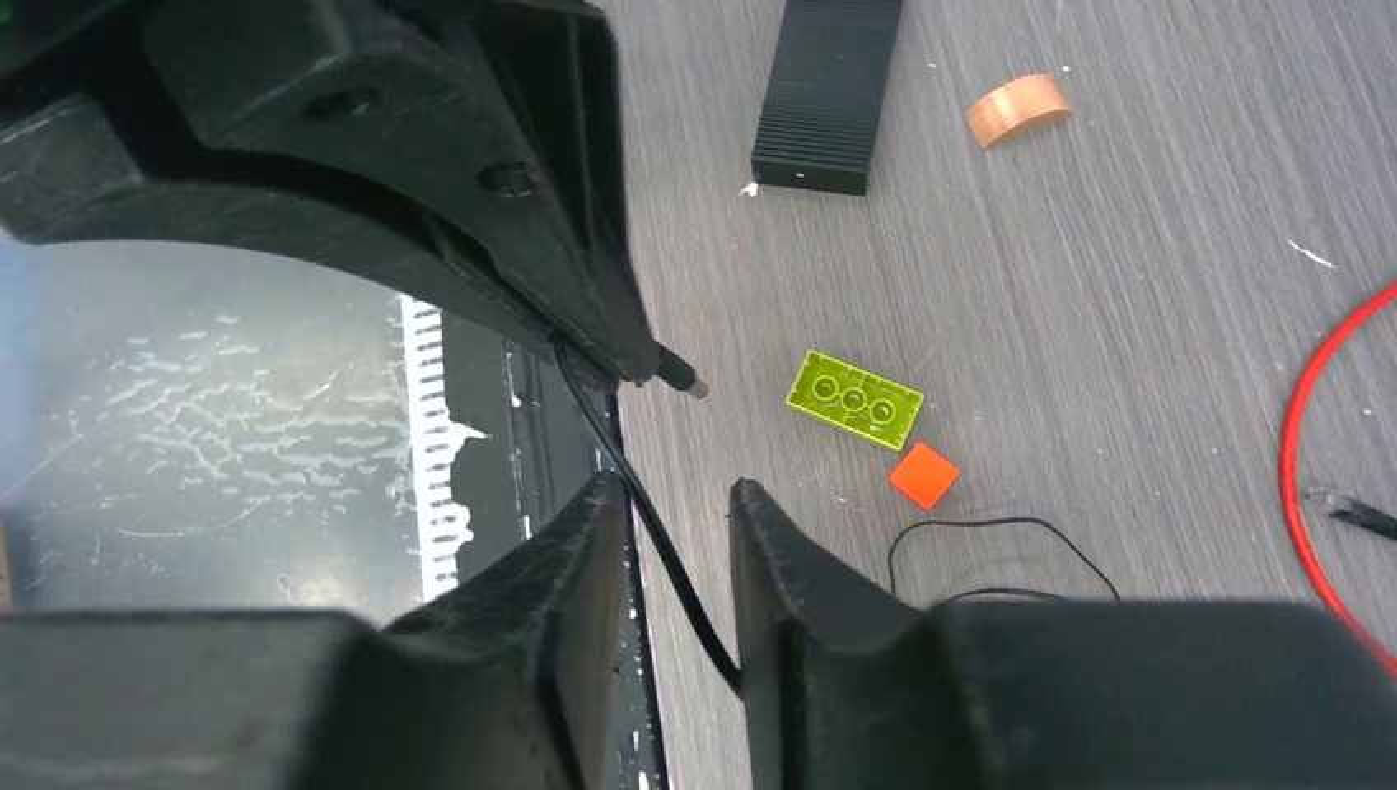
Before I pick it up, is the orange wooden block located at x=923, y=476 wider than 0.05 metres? no
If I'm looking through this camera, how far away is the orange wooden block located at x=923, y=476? Roughly 35.7 centimetres from the viewpoint.
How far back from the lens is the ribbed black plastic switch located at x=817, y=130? Estimated at 39.7 centimetres.
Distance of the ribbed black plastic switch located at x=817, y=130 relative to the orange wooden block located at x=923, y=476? ~19.9 centimetres
